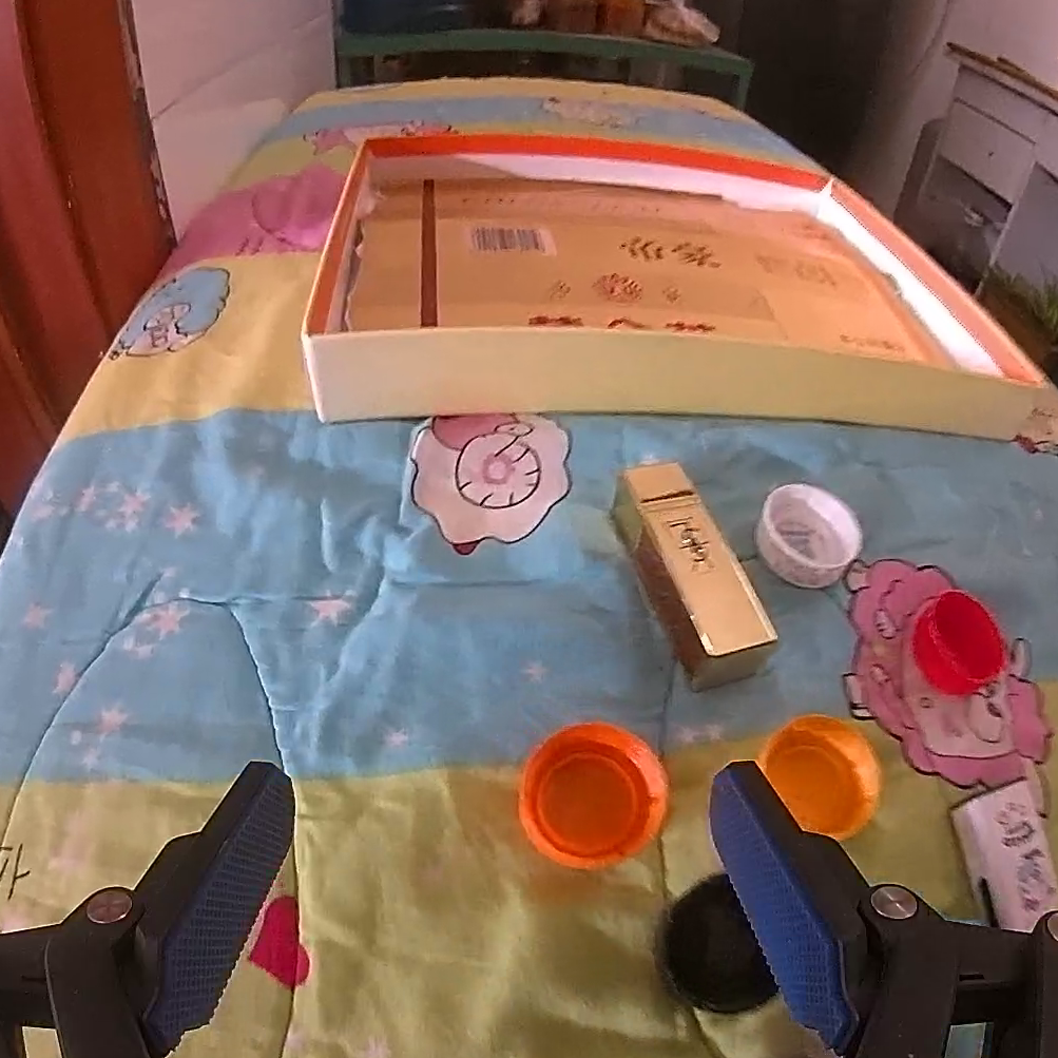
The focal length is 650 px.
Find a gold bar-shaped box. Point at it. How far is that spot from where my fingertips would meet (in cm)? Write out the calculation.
Where the fingertips would meet: pixel (505, 766), depth ~ 13.1 cm
Gold bar-shaped box: pixel (694, 576), depth ~ 15.4 cm
Ahead = object depth - fingertip depth = 15.4 - 13.1 = 2.3 cm
Right of the fingertips ~ 4.6 cm
Down from the fingertips ~ -4.0 cm
Distance = sqrt(ahead**2 + right**2 + down**2) = sqrt(2.3**2 + 4.6**2 + (-4.0)**2) = 6.5 cm
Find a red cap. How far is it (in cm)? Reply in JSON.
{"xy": [958, 641], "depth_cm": 16.1}
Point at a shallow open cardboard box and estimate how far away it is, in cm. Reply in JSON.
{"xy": [626, 381], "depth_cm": 19.8}
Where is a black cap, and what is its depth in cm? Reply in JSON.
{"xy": [710, 945], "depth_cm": 11.3}
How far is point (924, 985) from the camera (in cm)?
5.3
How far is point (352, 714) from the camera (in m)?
0.146
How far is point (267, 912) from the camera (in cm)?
11.9
